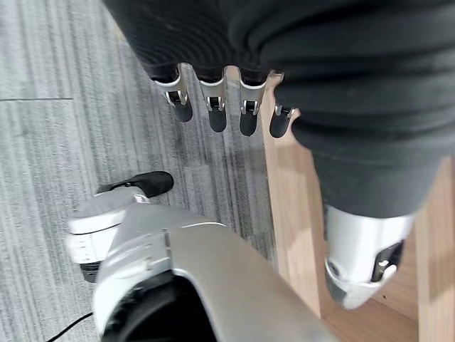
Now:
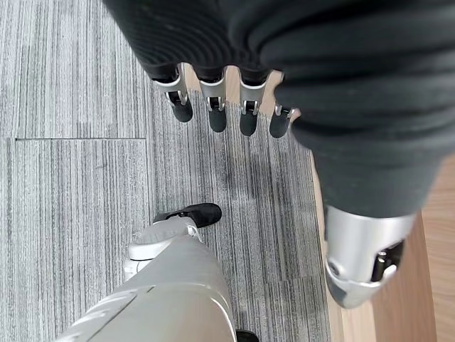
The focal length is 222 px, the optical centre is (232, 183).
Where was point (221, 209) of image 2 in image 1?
[173, 177]
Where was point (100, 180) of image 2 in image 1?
[23, 151]
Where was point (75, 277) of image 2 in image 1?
[12, 260]
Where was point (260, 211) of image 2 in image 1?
[214, 176]
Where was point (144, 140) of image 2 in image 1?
[71, 100]
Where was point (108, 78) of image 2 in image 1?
[13, 21]
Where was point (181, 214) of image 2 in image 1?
[128, 185]
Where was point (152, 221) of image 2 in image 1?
[94, 193]
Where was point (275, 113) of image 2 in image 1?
on the gripper
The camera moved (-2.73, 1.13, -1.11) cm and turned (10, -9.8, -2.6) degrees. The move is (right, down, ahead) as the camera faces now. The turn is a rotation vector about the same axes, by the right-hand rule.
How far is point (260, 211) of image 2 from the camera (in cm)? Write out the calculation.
In image 1: (214, 176)
Lens distortion: small
Without the rotation = (214, 176) rotated by (-10, 9.8, 2.6) degrees = (252, 215)
Shift in x = 252 - 260 = -8 px, too small to triangulate
Depth by eye: about 67.2 cm
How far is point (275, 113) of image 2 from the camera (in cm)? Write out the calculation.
In image 1: it moves with the camera, so can't triangulate
Depth by eye: about 16.5 cm
